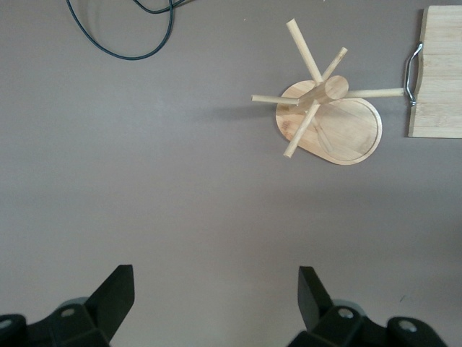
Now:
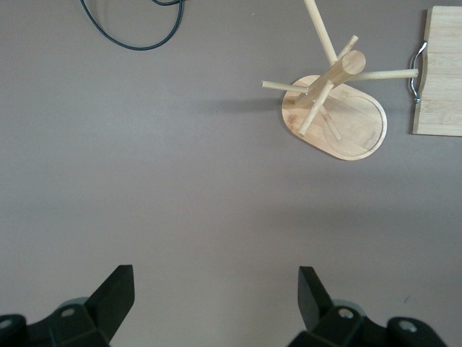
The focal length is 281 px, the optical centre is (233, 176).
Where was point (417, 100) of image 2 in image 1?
[413, 103]
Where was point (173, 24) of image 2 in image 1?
[164, 33]
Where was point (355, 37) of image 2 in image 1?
[344, 49]
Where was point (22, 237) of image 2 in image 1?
[29, 245]
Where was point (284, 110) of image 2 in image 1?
[278, 116]
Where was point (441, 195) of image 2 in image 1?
[437, 197]
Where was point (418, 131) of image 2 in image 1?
[413, 134]
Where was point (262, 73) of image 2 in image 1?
[255, 79]
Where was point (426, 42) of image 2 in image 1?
[421, 43]
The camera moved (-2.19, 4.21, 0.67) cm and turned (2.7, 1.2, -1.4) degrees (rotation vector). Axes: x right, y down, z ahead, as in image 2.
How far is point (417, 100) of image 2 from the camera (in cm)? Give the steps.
Match in image 1: (413, 103)
Lens distortion: small
Without the rotation = (413, 103) rotated by (-2.7, -1.2, 1.4) degrees = (404, 122)
Parallax in y = 122 - 100 = 22 px
Pixels from centre = 122 - 176 = -54 px
Depth = (focal length * move down - pixels from centre * move ahead) / parallax = (281 * 4.21 - (-54) * 0.67) / 22 = (1183.01 - (-36.18)) / 22 = 1219.19 / 22 = 55.4 cm
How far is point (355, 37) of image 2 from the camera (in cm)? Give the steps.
Match in image 1: (344, 49)
Lens distortion: small
Without the rotation = (344, 49) rotated by (-2.7, -1.2, 1.4) degrees = (338, 68)
Parallax in y = 68 - 37 = 31 px
Pixels from centre = 68 - 176 = -108 px
Depth = (focal length * move down - pixels from centre * move ahead) / parallax = (281 * 4.21 - (-108) * 0.67) / 31 = (1183.01 - (-72.36)) / 31 = 1255.37 / 31 = 40.5 cm
